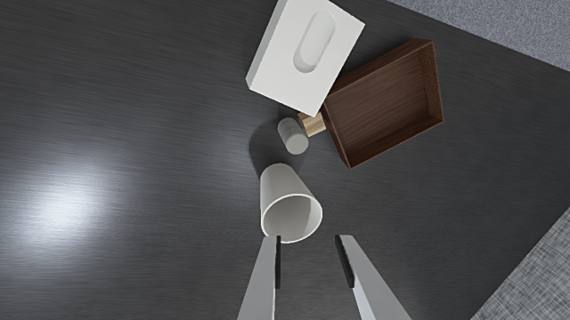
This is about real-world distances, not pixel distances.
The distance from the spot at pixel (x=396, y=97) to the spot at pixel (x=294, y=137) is 20.6 cm.
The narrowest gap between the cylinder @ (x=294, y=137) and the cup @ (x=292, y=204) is 4.3 cm.
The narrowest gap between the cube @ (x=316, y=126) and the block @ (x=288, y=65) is 1.0 cm.
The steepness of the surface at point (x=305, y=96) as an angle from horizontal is 0 deg.
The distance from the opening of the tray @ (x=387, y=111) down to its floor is 3.8 cm.
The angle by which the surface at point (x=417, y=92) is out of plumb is 90 deg.
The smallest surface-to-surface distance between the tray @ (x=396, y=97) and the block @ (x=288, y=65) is 0.5 cm.
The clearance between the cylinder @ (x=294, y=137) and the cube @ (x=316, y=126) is 0.6 cm.
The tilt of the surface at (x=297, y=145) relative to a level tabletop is 0 deg.
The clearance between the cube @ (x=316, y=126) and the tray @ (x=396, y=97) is 0.7 cm.
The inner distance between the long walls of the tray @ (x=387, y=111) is 13.5 cm.
